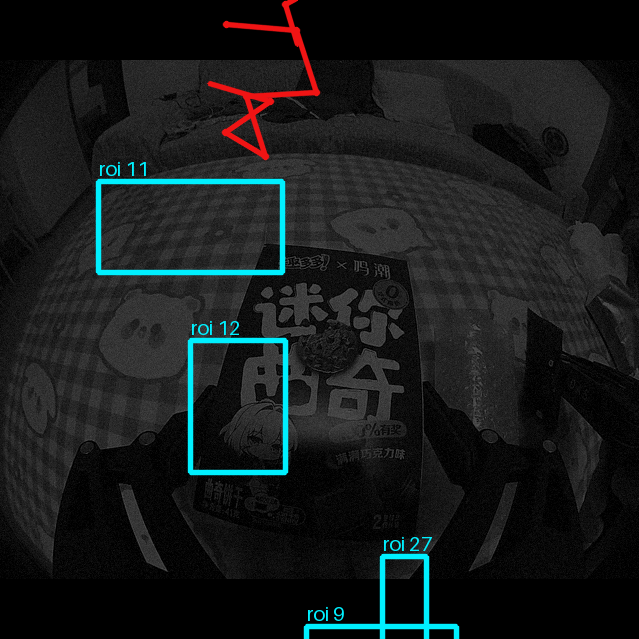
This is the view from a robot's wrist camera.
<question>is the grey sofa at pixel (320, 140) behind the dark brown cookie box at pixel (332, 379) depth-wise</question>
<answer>yep</answer>
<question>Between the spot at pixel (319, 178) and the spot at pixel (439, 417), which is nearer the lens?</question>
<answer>spot at pixel (439, 417)</answer>
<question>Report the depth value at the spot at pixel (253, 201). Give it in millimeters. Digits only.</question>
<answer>252</answer>
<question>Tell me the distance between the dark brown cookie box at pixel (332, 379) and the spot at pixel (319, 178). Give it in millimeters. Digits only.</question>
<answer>283</answer>
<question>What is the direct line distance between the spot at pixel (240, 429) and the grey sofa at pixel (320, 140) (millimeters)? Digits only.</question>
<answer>835</answer>
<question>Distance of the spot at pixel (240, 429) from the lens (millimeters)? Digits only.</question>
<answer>89</answer>
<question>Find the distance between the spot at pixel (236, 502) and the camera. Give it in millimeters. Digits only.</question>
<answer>71</answer>
